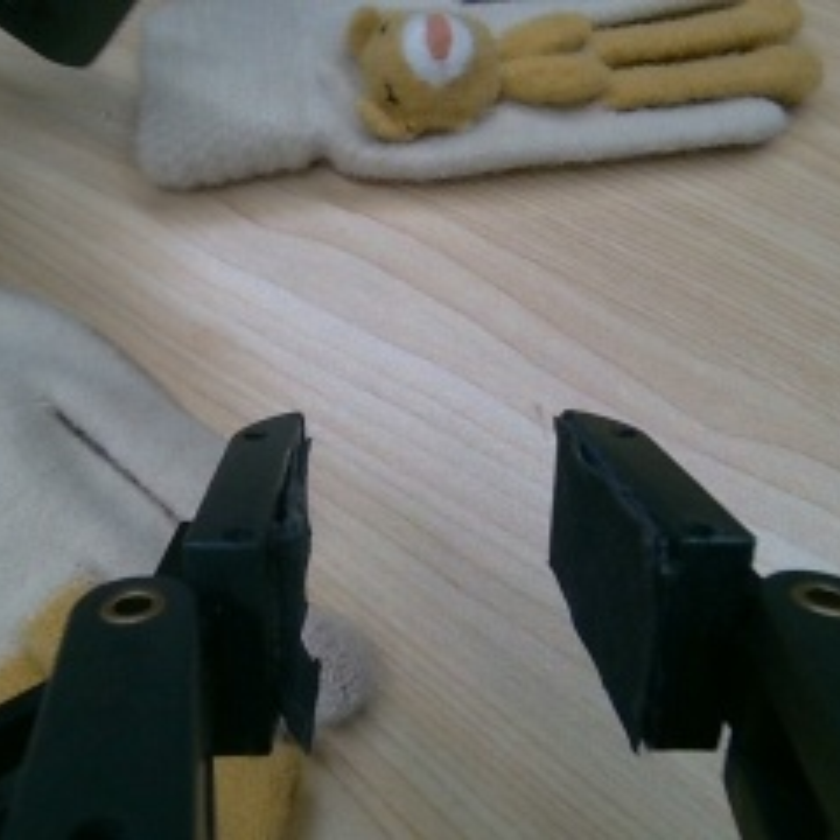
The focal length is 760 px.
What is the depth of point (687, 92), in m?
0.22
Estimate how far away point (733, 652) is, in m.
0.07
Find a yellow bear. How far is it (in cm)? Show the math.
Location: (435, 64)
Edge pixels: (362, 73), (817, 65)
Size in pixels = sqrt((817 - 362)^2 + (73 - 65)^2) = 455 px
Real size ≈ 13.2 cm
Depth = focal length * real size / size in pixels = 760 * 13.2 / 455 = 22.0 cm
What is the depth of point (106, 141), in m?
0.23
